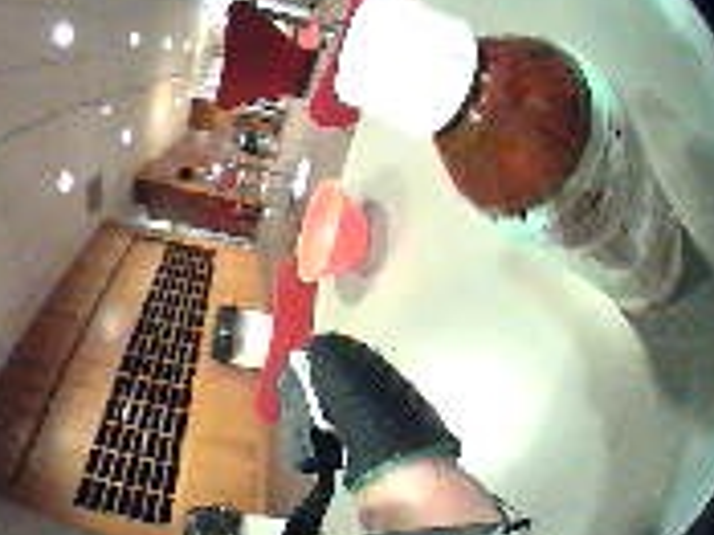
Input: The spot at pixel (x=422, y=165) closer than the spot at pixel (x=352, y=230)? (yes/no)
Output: yes
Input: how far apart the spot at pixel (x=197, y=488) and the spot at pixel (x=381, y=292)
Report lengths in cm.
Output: approximately 301.0 cm
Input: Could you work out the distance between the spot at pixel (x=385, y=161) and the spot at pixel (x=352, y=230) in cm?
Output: approximately 12.6 cm
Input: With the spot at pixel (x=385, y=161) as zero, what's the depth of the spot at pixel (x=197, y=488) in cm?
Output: approximately 174.2 cm
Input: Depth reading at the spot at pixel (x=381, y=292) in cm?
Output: approximately 45.7 cm
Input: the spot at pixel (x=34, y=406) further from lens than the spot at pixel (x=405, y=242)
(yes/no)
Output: yes
